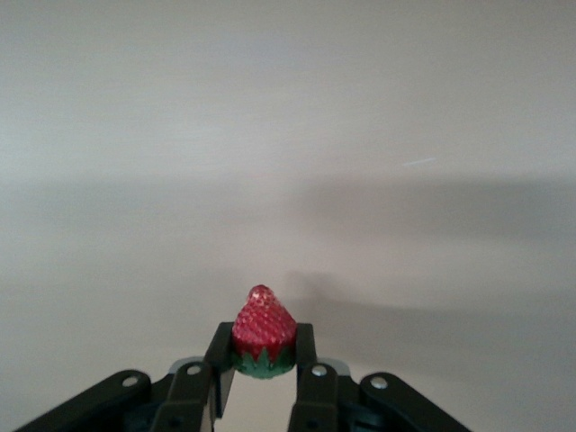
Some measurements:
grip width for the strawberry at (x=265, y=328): 2.6 cm
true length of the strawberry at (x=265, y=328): 3.8 cm
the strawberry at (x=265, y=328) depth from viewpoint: 13.9 cm
